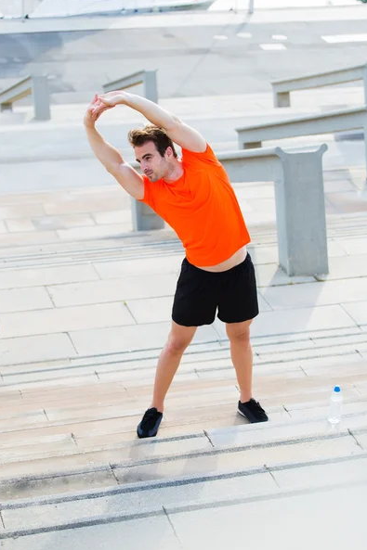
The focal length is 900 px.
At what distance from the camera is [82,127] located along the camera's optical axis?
52.6 ft

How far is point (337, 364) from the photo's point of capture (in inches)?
228

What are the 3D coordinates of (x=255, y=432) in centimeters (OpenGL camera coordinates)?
(36, -79, -449)

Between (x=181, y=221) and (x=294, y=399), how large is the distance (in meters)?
1.42

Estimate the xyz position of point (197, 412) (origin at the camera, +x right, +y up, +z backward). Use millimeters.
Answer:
(79, -783, -5136)

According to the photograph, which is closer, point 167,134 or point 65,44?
point 167,134

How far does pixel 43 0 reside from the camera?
2962 cm

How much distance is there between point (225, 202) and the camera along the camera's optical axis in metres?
4.50

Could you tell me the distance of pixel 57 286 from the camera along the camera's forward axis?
300 inches

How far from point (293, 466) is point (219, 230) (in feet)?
4.17

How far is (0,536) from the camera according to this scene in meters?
3.34

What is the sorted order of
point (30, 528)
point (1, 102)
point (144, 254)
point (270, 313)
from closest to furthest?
point (30, 528) → point (270, 313) → point (144, 254) → point (1, 102)

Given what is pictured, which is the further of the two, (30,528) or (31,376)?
(31,376)

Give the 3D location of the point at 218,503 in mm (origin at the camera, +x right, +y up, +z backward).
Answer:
(140, -907, -3579)

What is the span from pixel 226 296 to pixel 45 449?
1.21 m

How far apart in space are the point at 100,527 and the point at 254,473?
29.2 inches

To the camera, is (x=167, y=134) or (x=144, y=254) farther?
(x=144, y=254)

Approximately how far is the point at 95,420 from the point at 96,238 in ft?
14.5

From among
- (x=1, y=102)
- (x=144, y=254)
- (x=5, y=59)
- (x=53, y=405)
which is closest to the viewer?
(x=53, y=405)

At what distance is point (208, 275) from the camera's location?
15.2 feet

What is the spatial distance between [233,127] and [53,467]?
39.8 ft

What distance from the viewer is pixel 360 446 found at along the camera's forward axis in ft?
13.4

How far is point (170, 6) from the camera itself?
1200 inches
